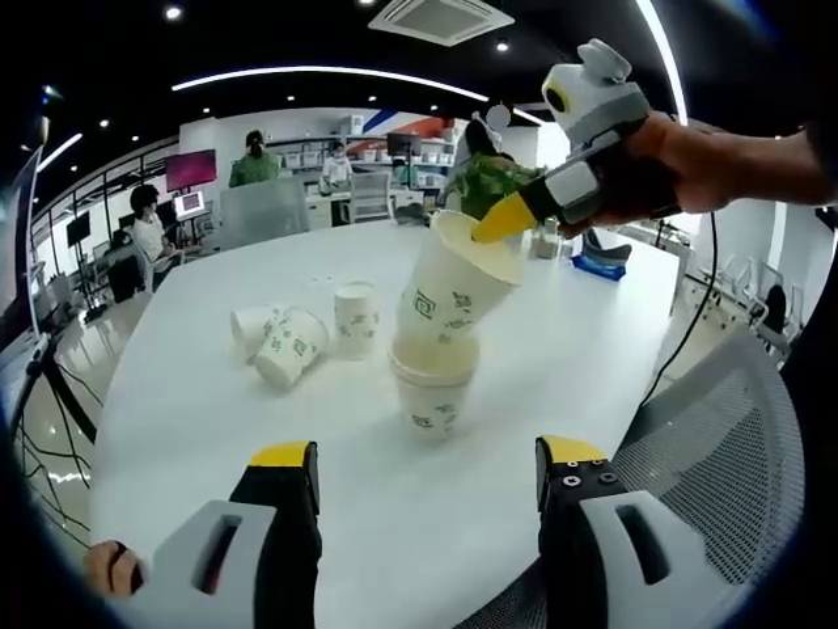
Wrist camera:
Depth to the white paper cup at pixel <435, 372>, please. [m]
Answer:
The white paper cup at pixel <435, 372> sits about 0.20 m away.
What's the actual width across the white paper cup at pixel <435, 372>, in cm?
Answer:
Best guess: 5 cm.
